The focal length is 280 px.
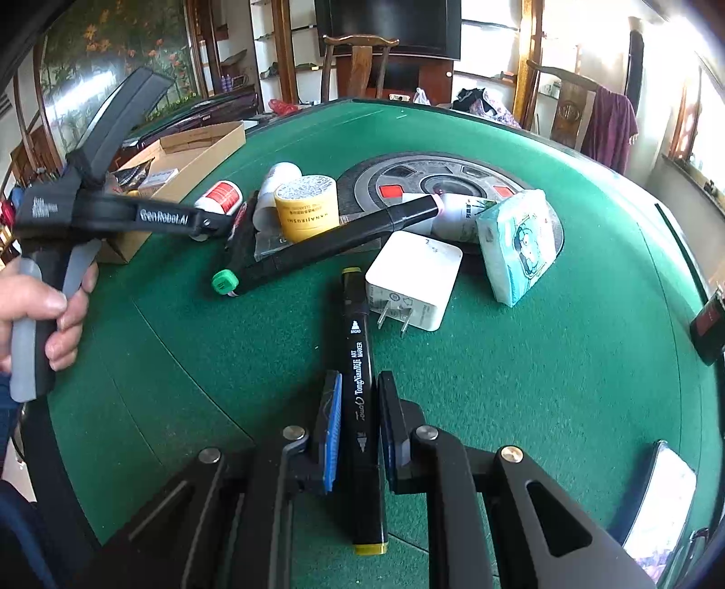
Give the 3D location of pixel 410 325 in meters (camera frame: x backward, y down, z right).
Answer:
(-0.151, 0.010, 0.028)

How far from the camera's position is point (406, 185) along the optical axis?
250 millimetres

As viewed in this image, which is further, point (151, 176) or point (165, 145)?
point (165, 145)

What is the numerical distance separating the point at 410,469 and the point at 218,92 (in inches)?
145.73

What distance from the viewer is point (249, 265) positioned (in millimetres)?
167

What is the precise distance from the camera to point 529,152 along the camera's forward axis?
0.358 meters

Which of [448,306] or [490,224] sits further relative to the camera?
[448,306]

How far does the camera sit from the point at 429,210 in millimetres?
163

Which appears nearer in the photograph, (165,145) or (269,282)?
(269,282)

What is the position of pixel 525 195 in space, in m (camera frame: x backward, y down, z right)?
(-0.146, -0.072, 0.107)

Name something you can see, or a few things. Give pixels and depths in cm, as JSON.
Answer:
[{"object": "black marker", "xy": [360, 394], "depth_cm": 11.2}]

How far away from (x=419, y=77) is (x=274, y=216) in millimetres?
2283

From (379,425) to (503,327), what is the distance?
9.4cm

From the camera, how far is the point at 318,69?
193.8cm

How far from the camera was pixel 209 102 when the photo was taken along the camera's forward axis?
4.271 feet

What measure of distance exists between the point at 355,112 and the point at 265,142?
0.746 ft

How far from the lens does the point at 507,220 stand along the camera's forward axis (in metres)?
0.135

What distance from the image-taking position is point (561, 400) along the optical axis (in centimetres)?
11.5
